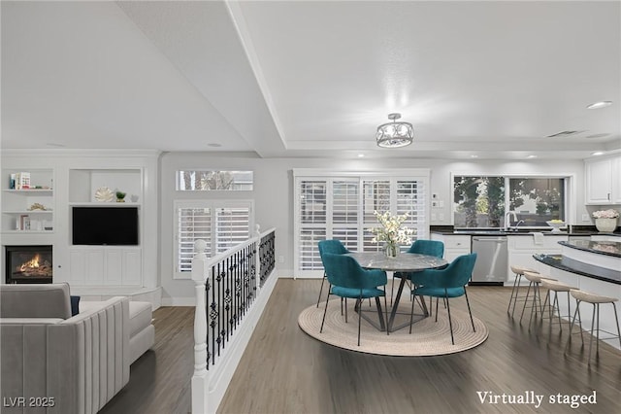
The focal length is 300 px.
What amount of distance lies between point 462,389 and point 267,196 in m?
4.31

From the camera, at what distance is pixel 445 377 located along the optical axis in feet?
8.08

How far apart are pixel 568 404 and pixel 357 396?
4.93 ft

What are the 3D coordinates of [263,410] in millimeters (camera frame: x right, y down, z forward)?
(-330, 1426, 2080)

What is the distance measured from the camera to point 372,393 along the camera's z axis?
7.41 ft

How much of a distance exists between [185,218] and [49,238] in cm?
232

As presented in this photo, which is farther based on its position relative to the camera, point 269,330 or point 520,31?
point 269,330

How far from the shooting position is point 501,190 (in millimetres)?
6121

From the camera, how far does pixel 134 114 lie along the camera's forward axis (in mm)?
3438

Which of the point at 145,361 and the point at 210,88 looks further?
the point at 145,361

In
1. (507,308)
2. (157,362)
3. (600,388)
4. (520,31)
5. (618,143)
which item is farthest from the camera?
(618,143)

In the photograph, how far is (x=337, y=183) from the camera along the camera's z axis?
19.0ft

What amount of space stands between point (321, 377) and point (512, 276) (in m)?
4.71

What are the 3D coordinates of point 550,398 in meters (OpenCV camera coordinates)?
(1.77, 1.41, 2.19)

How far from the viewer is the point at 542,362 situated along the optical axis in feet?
8.87

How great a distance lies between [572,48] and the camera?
2127mm

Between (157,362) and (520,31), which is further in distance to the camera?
(157,362)

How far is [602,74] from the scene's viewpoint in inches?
99.7

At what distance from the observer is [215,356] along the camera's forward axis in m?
2.42

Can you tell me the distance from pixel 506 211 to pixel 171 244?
6.67 m

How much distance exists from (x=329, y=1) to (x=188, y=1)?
29.6 inches

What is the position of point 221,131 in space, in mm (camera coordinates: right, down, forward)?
(-1268, -1074, 4234)

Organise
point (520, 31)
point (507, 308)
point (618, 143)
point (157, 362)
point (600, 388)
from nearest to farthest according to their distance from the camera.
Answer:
point (520, 31) → point (600, 388) → point (157, 362) → point (507, 308) → point (618, 143)
